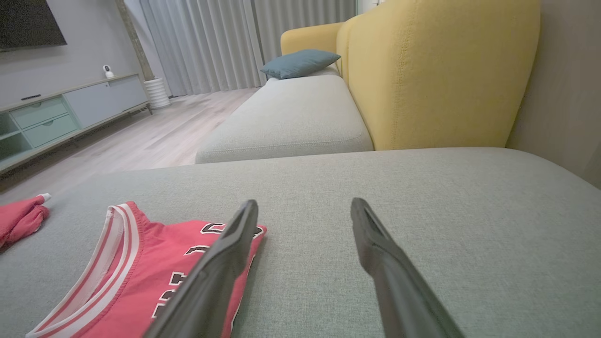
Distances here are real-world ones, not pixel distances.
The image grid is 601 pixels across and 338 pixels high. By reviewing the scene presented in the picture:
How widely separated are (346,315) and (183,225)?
0.22m

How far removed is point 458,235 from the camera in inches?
10.38

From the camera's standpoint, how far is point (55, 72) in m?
2.09

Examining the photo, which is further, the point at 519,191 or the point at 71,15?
the point at 71,15

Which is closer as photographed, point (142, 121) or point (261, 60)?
point (142, 121)

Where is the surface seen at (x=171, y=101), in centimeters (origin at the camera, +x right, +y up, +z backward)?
(-202.8, 136.1, -359.0)

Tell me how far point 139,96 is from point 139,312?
329.4 centimetres

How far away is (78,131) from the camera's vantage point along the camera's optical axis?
2002 millimetres

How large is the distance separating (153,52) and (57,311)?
4343 millimetres

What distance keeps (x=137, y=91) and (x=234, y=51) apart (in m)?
1.52

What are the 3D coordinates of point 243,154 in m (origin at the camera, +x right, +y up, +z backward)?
(-0.169, 0.099, -0.688)

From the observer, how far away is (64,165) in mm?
1774

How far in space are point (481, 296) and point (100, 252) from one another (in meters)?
0.41

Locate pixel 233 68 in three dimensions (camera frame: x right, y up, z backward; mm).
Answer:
(-1054, 1863, -3575)

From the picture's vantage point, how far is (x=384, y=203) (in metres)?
0.32

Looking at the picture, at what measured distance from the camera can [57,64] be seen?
2110 millimetres

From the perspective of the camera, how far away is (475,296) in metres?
0.21

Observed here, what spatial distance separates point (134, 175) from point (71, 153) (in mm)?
2246

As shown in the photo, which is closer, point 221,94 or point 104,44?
point 104,44

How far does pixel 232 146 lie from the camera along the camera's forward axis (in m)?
0.70

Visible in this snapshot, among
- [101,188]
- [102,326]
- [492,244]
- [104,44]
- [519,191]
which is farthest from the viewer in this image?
[104,44]

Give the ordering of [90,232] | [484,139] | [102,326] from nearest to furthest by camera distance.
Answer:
[102,326]
[90,232]
[484,139]

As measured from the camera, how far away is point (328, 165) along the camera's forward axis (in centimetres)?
44.0
